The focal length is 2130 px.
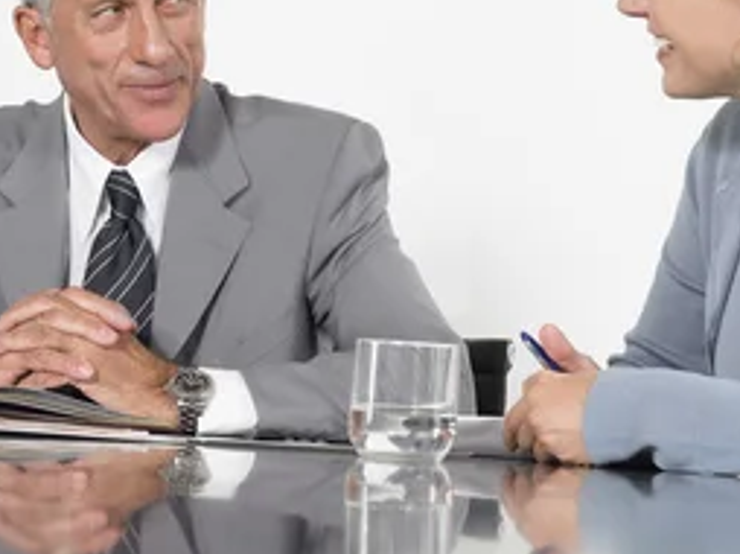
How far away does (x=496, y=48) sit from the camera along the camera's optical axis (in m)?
4.73

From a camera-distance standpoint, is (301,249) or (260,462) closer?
(260,462)

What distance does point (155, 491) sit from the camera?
3.95 feet

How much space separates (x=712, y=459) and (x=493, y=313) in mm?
2726

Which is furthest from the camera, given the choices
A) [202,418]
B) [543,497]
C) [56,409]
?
[202,418]

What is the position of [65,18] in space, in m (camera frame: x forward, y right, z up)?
(3.11, -0.44, 0.38)

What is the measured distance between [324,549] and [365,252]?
2.14 m

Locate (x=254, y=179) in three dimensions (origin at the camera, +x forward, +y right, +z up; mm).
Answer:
(3043, -164, 139)

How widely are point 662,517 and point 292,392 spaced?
129 cm

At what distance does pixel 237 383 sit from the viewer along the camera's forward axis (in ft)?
8.17

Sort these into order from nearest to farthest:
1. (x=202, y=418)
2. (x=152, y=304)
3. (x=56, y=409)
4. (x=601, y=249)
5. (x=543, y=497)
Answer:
1. (x=543, y=497)
2. (x=56, y=409)
3. (x=202, y=418)
4. (x=152, y=304)
5. (x=601, y=249)

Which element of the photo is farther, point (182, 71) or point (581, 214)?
point (581, 214)

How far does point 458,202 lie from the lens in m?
4.71

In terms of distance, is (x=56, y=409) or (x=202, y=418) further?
(x=202, y=418)

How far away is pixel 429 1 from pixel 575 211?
1.95 ft

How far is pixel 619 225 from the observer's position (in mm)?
4597

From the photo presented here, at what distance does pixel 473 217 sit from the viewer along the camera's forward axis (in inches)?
185

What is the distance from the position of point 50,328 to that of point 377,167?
76 cm

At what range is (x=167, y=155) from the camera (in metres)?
3.07

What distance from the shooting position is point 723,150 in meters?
2.64

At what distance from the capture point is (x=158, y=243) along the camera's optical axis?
118 inches

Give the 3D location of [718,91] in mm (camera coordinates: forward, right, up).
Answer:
(2510, 399, 212)

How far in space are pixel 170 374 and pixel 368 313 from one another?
0.43 metres
